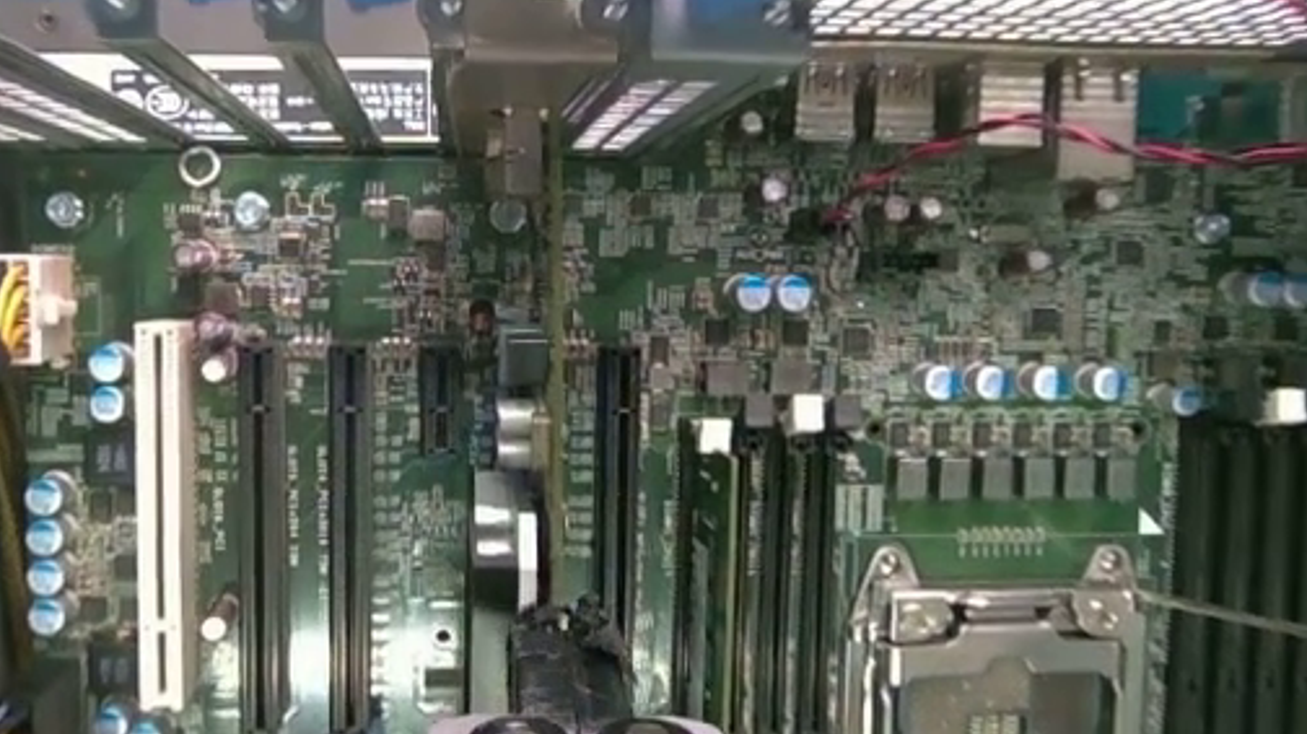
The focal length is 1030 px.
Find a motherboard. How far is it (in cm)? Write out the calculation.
Pixel: (823, 395)
Edges: (32, 447), (1181, 457)
Size in pixels = sqrt((1181 - 32)**2 + (457 - 447)**2) = 1149 px
Actual size ~ 27.4 cm
Depth = focal length * actual size / size in pixels = 1030 * 27.4 / 1149 = 24.6 cm
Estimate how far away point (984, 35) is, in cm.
20.0
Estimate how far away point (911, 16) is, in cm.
18.8
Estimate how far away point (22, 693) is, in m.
0.22
